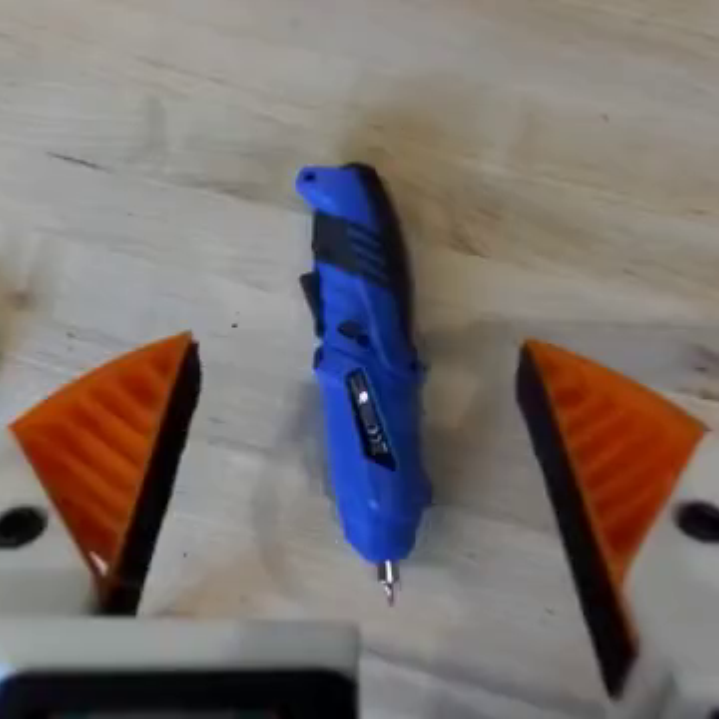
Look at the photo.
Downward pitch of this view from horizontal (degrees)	87
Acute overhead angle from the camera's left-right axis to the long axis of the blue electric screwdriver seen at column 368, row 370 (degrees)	84
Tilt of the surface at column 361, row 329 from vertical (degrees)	84
